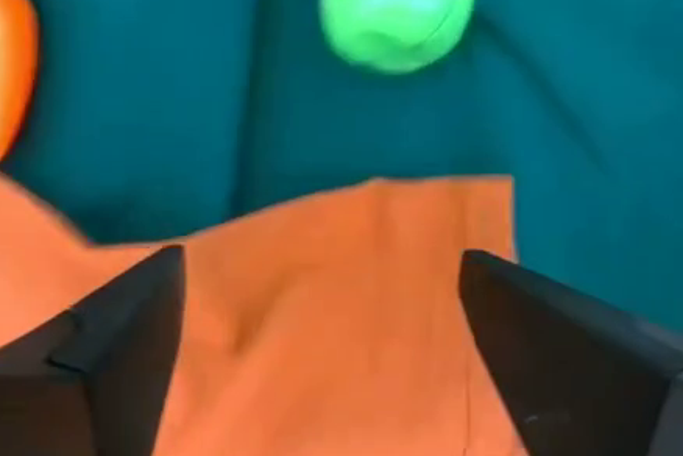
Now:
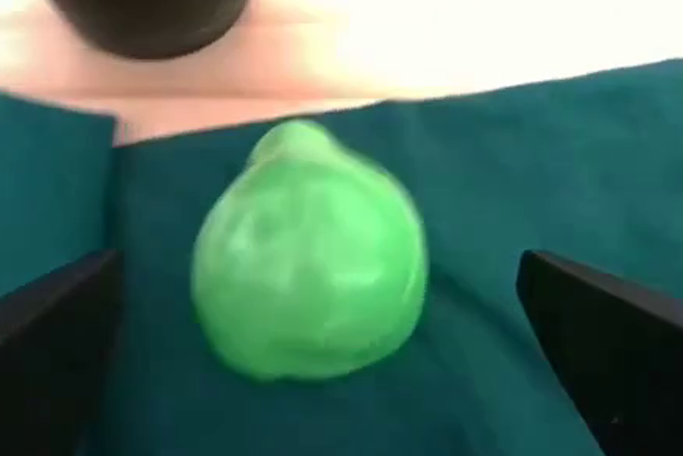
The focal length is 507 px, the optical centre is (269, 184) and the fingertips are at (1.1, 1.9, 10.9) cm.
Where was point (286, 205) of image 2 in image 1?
out of view
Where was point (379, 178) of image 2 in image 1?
out of view
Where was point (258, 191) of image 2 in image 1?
out of view
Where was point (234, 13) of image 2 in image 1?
out of view
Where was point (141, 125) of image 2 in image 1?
out of view
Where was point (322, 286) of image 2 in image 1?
[397, 3]
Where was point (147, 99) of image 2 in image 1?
out of view
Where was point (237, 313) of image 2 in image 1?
[342, 13]
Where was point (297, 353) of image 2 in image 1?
[375, 44]
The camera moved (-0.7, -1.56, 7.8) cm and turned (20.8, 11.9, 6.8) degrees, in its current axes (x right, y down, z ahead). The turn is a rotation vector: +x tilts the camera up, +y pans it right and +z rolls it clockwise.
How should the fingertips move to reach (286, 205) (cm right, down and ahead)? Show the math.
In image 1: out of view, so can't triangulate
Depth by eye ≈ 10.2 cm
Right of the camera = (x - centre x) · depth / focal length = (286 - 269) · 10.2 / 507 = 0.3 cm
Down from the camera = (y - centre y) · depth / focal length = (205 - 184) · 10.2 / 507 = 0.4 cm
From the fingertips = (right, down, depth) - fingertips = (0.3, 0.4, 10.2) - (1.1, 1.9, 10.9) = (-0.8, -1.5, -0.7) cm
Is that point where the fingertips would close? maybe
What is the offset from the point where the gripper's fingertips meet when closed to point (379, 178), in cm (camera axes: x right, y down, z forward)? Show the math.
In image 1: out of view, so can't triangulate
Depth by eye ≈ 11.2 cm
Right of the camera = (x - centre x) · depth / focal length = (379 - 269) · 11.2 / 507 = 2.4 cm
Down from the camera = (y - centre y) · depth / focal length = (178 - 184) · 11.2 / 507 = -0.1 cm
From the fingertips = (right, down, depth) - fingertips = (2.4, -0.1, 11.2) - (1.1, 1.9, 10.9) = (1.3, -2.0, 0.3) cm
Is that point where the fingertips would close? maybe
